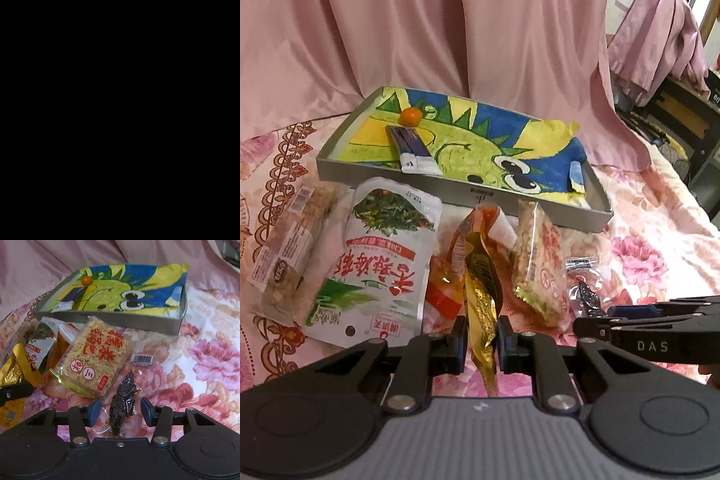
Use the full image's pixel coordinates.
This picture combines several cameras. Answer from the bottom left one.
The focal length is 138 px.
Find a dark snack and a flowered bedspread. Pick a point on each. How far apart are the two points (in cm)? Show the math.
Dark snack: pixel (123, 399), depth: about 17.6 cm
Flowered bedspread: pixel (220, 358), depth: about 18.3 cm
Gap in the image plane: about 17.0 cm
Depth gap = 18.3 - 17.6 = 0.7 cm
Distance = sqrt(gap in the image plane^2 + depth gap^2) = sqrt(17.0^2 + 0.7^2) = 17.0 cm
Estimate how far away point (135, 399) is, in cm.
17.6
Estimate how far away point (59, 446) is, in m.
0.05
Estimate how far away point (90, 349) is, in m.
0.18
